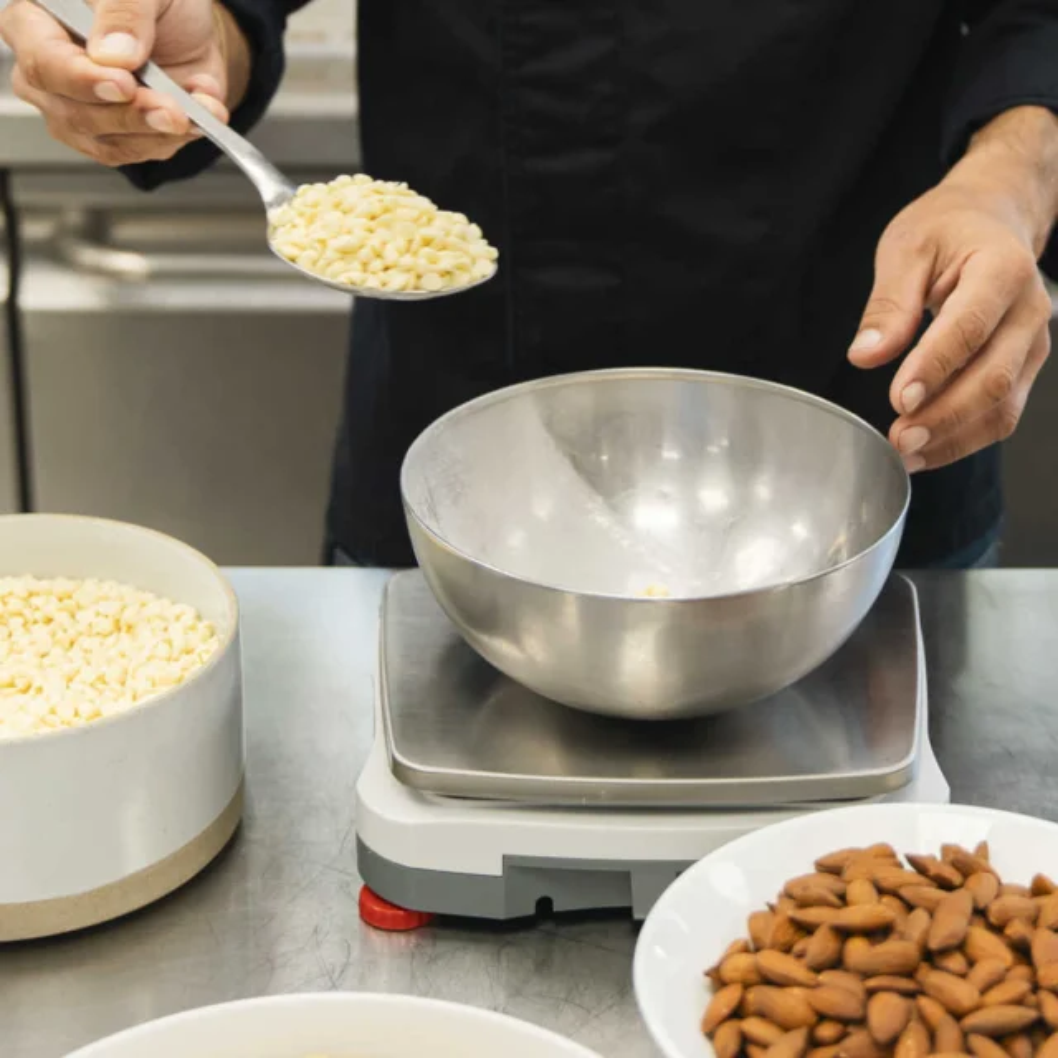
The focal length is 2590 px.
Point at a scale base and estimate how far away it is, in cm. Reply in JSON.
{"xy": [521, 857], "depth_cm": 90.3}
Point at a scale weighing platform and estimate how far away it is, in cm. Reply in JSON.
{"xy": [604, 779], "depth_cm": 89.7}
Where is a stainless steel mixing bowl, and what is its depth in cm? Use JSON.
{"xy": [655, 524], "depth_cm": 104.4}
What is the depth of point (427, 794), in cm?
91.6
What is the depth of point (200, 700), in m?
0.905
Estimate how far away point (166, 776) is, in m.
0.902
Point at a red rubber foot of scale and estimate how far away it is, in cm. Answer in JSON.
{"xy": [390, 915], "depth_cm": 91.7}
